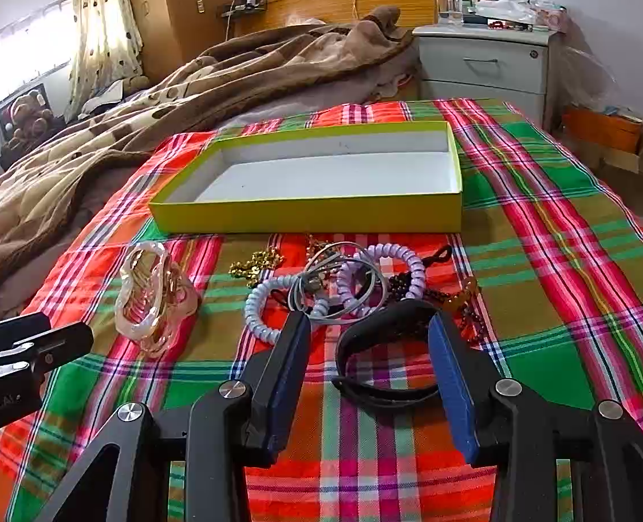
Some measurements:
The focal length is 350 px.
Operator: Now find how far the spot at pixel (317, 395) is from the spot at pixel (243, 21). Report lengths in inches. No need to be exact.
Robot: 91 inches.
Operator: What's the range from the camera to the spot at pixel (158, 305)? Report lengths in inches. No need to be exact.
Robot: 8 inches.
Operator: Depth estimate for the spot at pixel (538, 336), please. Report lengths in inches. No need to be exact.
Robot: 6 inches.
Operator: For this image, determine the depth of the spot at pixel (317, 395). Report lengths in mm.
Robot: 170 millimetres.
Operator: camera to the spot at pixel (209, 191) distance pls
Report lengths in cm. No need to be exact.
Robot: 37 centimetres.
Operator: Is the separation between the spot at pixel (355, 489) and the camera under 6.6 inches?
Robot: Yes.
